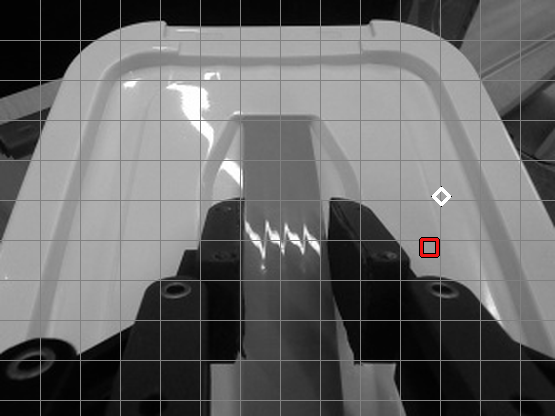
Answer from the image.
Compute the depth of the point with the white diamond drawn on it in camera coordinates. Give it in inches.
The scene depth at the point with the white diamond drawn on it is 5.3 inches.
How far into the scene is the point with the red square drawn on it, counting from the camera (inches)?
The distance between the camera and the point with the red square drawn on it comes out to 4.7 inches.
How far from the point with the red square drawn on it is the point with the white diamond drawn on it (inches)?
The point with the white diamond drawn on it and the point with the red square drawn on it sit about 1.0 inches from each other.
